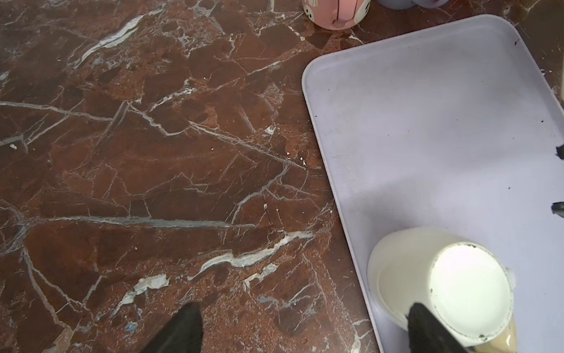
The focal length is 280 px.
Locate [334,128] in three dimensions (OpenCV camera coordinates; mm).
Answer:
(60, -50, 302)

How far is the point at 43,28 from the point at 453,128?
1.672ft

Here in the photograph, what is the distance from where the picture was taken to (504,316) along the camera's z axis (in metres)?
0.16

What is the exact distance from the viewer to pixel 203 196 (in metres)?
0.30

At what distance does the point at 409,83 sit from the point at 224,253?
0.27 metres

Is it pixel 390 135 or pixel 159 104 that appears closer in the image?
pixel 390 135

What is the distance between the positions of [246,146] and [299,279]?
0.14 m

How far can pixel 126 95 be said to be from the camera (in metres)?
0.34

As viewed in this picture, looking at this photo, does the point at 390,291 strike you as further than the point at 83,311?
No

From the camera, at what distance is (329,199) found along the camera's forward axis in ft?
0.94

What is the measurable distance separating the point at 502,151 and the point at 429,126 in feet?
0.27

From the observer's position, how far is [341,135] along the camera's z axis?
0.30 m

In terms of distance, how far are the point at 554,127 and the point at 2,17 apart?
0.68m

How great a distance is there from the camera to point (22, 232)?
1.013 feet

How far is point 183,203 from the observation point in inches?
11.86

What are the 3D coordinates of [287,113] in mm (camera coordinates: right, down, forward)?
(7, -68, 315)

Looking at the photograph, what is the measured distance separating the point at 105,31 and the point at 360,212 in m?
0.37

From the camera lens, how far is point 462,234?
26.5 centimetres

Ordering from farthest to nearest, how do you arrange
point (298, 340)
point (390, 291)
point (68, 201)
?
point (68, 201) → point (298, 340) → point (390, 291)

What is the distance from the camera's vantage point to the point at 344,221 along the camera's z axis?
0.904ft

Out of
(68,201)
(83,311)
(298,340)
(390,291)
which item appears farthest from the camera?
(68,201)

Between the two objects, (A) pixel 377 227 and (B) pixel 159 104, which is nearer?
(A) pixel 377 227

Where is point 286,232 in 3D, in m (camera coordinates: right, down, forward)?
(0.006, 0.052, 0.284)
